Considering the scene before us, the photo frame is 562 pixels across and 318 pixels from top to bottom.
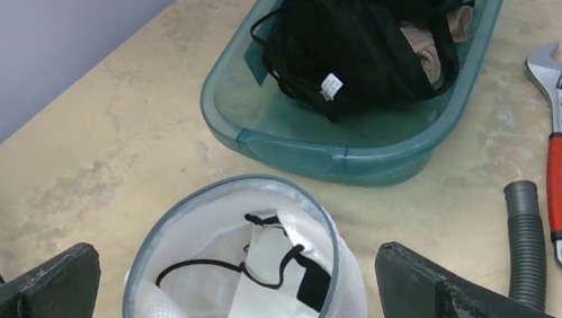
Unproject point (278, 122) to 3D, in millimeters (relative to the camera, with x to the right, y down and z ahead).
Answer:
(-4, -40, 560)

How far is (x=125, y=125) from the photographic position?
62.8 centimetres

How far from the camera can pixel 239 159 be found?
0.542m

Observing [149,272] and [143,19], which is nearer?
[149,272]

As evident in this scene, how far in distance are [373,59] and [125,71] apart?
39.9 cm

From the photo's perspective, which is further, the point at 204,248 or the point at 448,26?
the point at 448,26

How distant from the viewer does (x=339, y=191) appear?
0.483 metres

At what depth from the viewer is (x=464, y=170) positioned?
464mm

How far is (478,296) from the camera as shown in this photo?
10.0cm

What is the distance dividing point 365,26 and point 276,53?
3.99 inches

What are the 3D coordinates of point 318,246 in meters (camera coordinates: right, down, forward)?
(0.023, 0.056, 0.314)

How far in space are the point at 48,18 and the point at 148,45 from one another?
0.147 metres

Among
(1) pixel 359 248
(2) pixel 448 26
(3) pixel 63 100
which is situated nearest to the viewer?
(1) pixel 359 248

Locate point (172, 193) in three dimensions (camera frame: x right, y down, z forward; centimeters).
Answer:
(-12.0, 3.8, 53.5)

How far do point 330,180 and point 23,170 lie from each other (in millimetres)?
412

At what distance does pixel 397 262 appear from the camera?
13.2cm

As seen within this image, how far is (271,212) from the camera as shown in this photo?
35.4cm

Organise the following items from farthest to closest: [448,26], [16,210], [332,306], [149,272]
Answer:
[16,210]
[448,26]
[149,272]
[332,306]

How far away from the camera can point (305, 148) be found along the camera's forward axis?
41.6 cm

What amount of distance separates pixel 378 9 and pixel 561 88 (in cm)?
18.9

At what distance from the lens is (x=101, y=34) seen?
77.3 cm

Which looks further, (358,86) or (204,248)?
(358,86)

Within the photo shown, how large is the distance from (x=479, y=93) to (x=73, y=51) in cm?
57.9
